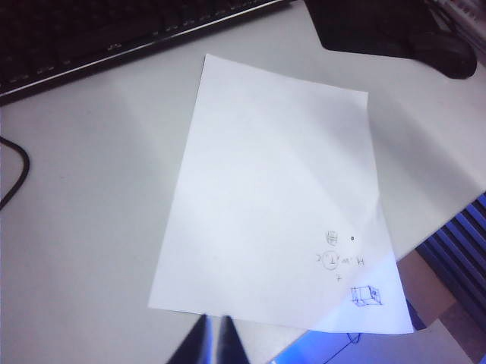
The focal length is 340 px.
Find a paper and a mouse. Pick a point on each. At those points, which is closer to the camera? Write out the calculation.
Paper: pixel (273, 196), depth ≈ 33.5 cm
Mouse: pixel (449, 54), depth ≈ 50.6 cm
Compare the depths: 33.5 < 50.6
Closer to the camera: paper
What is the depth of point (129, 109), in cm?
34.8
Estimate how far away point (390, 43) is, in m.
0.531
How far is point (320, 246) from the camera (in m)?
0.318
